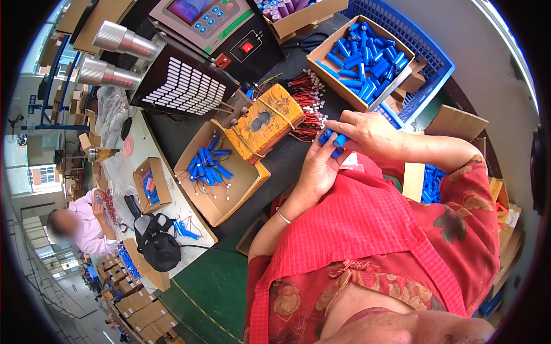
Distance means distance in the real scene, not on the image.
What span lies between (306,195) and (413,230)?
194 millimetres

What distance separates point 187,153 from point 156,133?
0.258 m

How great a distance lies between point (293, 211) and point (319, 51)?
0.354 meters

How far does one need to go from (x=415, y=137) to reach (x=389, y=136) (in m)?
0.052

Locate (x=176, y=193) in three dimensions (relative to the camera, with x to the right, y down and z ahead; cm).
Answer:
(-31.0, 7.1, 49.4)

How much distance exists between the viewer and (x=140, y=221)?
530 mm

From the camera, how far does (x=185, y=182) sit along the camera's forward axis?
45.7cm

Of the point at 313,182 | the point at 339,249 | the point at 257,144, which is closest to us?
the point at 339,249

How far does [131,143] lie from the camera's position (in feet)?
1.854

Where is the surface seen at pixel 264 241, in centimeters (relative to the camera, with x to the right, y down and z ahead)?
(-2.3, 14.6, 34.9)

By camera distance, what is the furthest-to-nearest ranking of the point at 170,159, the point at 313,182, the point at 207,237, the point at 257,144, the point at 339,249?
the point at 170,159, the point at 207,237, the point at 257,144, the point at 313,182, the point at 339,249

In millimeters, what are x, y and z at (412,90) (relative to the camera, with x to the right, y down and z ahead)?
(1001, -590, 904)

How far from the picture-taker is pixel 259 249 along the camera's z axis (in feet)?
1.154

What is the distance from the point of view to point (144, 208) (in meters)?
0.494

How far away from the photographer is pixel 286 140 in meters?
0.419

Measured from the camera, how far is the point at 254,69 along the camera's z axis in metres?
0.423

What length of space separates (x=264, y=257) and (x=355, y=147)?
10.75 inches

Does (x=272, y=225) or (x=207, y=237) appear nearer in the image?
(x=272, y=225)

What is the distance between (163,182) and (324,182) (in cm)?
48.9

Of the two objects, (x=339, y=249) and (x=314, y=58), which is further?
(x=314, y=58)

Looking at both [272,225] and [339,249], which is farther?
[272,225]

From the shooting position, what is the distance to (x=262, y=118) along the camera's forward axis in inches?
13.00

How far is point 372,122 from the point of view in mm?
246
